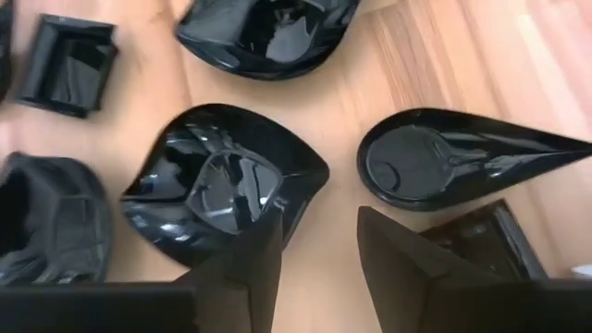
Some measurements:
Which sits in front relative to the camera, the surface at [392, 319] or the surface at [335, 33]? -> surface at [392, 319]
Which sits in front relative to the camera, the surface at [528, 176] or the surface at [135, 253]? -> surface at [528, 176]
Which sits in front relative to the camera, the surface at [125, 276] or the slim teardrop plate at [444, 166]? -> slim teardrop plate at [444, 166]
Give me the depth of the rounded teardrop plate at [416, 165]. I need it in cm. Digits only. -> 14
